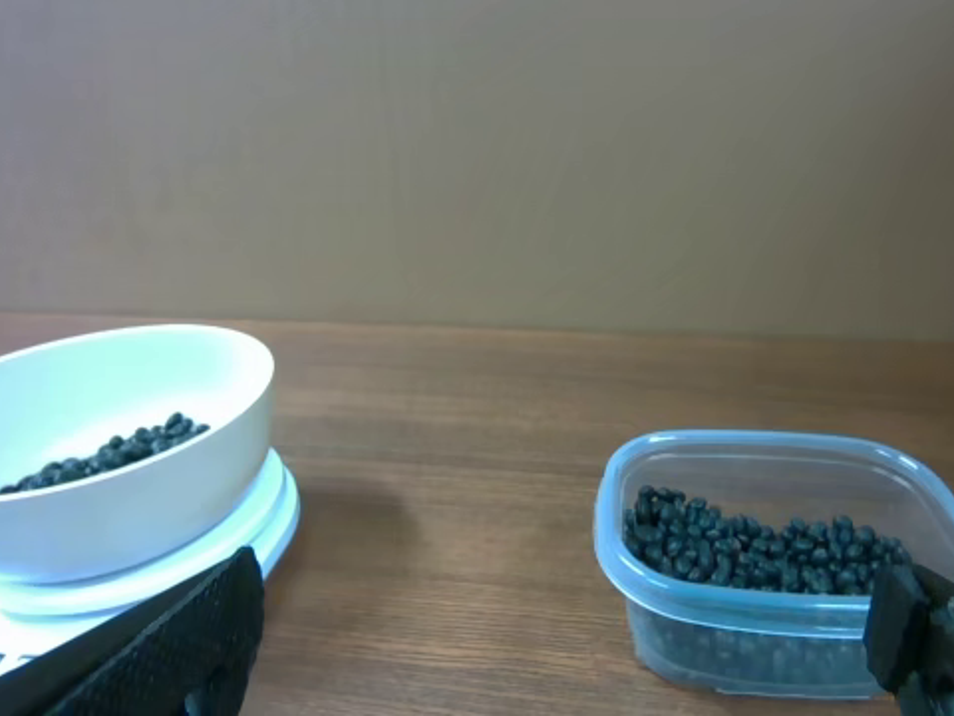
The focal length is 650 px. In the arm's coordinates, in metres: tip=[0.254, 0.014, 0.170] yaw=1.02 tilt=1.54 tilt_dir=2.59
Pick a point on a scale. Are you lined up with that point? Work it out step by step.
Scale: at (14, 619)
Where the gripper would land if lowered straight down: below the picture
Offset right in the picture ≈ -0.250 m
Offset up in the picture ≈ 0.133 m
Picture right, in the arm's axes = (cos(yaw), sin(yaw)) = (cos(1.02), sin(1.02)) = (0.523, 0.852)
Picture up, in the arm's axes = (-sin(yaw), cos(yaw)) = (-0.852, 0.523)
Move = offset right × picture right + offset up × picture up = -0.250 × (0.523, 0.852) + 0.133 × (-0.852, 0.523) = (-0.244, -0.143) m
New position = tip + move = (0.254, 0.014) + (-0.244, -0.143) = (0.010, -0.129) m
Length of the move = √((-0.244)² + (-0.143)²) = 0.283 m
Lined up (within 0.02 m)? 0.283 ≥ 0.02, so no
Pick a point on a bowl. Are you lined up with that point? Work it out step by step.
Bowl: at (72, 390)
Where the gripper would land if lowered straight down: below the picture
Offset right in the picture ≈ -0.289 m
Offset up in the picture ≈ 0.247 m
Picture right, in the arm's axes = (cos(yaw), sin(yaw)) = (cos(1.02), sin(1.02)) = (0.523, 0.852)
Picture up, in the arm's axes = (-sin(yaw), cos(yaw)) = (-0.852, 0.523)
Move = offset right × picture right + offset up × picture up = -0.289 × (0.523, 0.852) + 0.247 × (-0.852, 0.523) = (-0.362, -0.117) m
New position = tip + move = (0.254, 0.014) + (-0.362, -0.117) = (-0.108, -0.103) m
Length of the move = √((-0.362)² + (-0.117)²) = 0.380 m
Lined up (within 0.02 m)? 0.380 ≥ 0.02, so no
